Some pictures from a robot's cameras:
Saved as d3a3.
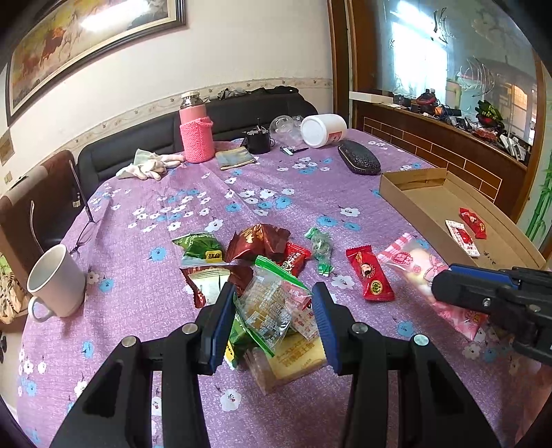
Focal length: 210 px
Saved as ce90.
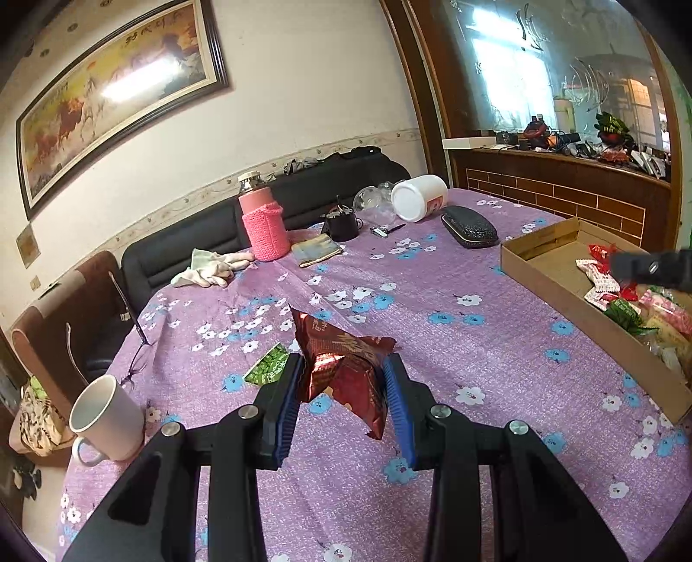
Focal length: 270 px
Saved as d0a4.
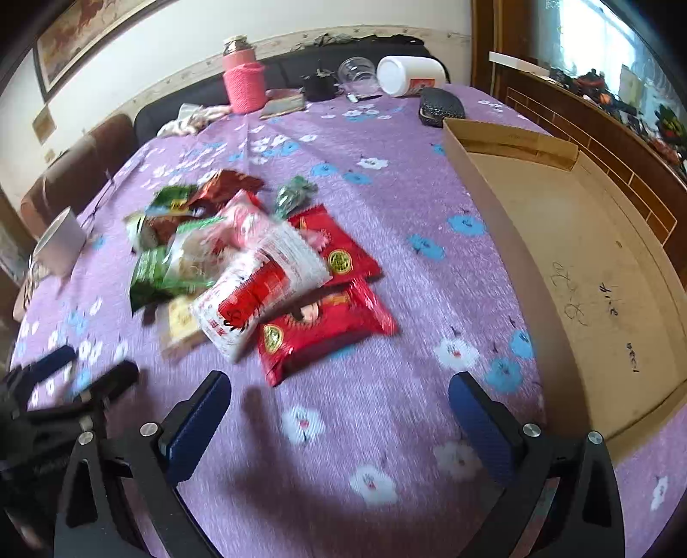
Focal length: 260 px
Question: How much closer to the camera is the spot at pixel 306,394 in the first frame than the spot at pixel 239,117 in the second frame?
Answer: 116.3 centimetres

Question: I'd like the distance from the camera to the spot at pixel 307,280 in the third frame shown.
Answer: 14.0 centimetres

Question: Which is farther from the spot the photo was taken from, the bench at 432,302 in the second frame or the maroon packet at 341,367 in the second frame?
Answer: the bench

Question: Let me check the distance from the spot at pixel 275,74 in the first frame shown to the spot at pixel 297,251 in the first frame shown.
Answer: 173.4 centimetres

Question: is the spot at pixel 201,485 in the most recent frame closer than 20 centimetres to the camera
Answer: yes

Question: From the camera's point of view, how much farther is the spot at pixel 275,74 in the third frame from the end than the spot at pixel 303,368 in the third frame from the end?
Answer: 124.5 centimetres

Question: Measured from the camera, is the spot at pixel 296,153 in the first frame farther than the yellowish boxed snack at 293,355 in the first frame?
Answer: yes

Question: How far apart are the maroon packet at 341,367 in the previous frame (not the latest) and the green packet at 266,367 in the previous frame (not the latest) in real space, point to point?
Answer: 15.0 centimetres

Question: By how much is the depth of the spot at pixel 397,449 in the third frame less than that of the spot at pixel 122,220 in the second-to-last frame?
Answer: 115.5 centimetres

